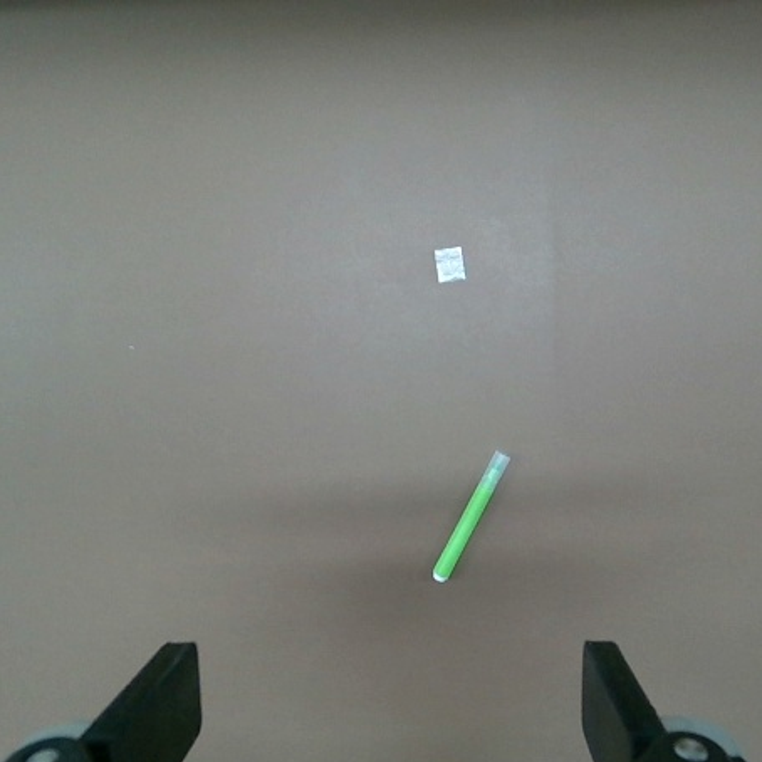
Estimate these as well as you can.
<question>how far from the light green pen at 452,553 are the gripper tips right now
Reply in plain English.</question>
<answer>Straight-line range from the fingertips to the light green pen at 452,553: 43.7 centimeters.</answer>
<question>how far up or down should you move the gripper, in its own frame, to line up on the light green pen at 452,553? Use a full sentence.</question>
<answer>In the tool frame, the vertical correction needed to align with the light green pen at 452,553 is 10.6 centimeters down.</answer>
